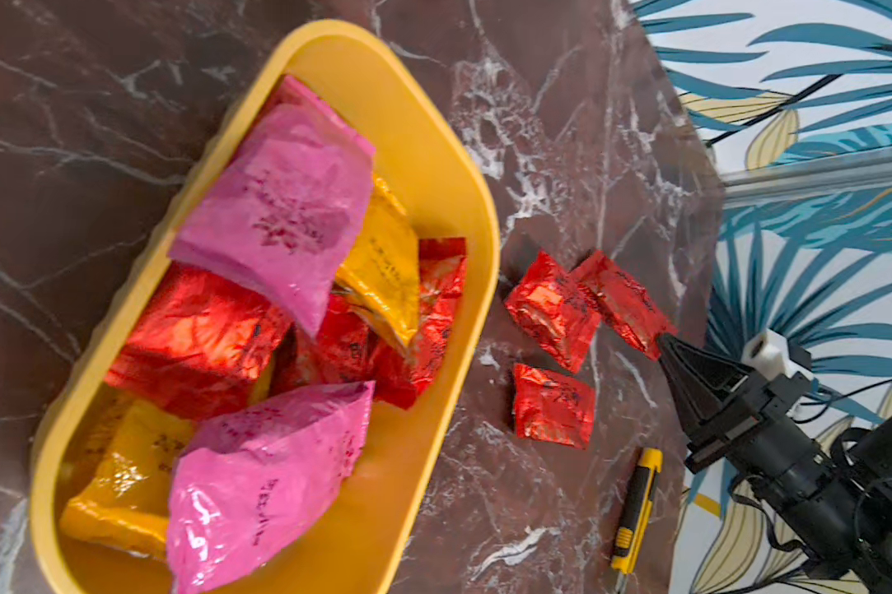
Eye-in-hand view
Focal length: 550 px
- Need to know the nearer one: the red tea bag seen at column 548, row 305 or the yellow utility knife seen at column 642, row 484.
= red tea bag
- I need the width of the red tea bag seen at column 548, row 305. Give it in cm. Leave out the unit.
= 5.3
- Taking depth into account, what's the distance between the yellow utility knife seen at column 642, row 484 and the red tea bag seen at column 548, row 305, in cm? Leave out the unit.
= 28.0
